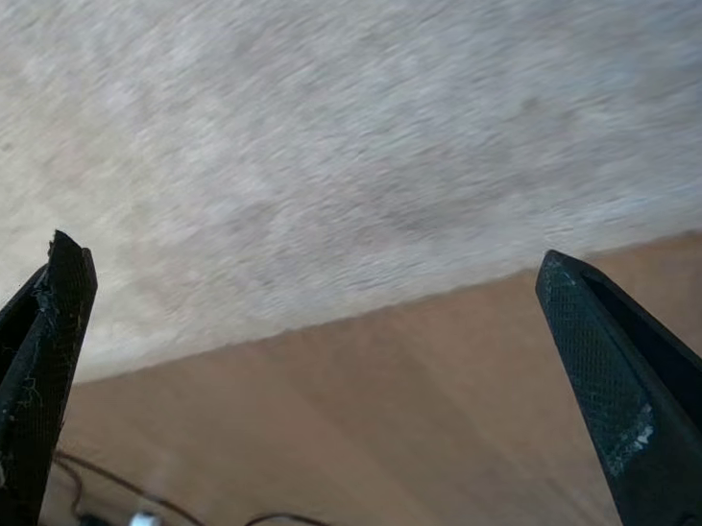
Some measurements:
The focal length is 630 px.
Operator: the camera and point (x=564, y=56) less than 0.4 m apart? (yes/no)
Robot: Yes
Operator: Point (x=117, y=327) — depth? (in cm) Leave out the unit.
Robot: 52
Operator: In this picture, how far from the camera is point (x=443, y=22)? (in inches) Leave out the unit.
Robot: 11
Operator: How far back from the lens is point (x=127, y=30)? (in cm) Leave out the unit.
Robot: 31
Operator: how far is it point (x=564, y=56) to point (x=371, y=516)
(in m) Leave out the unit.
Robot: 0.59
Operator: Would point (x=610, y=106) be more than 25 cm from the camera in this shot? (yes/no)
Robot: Yes
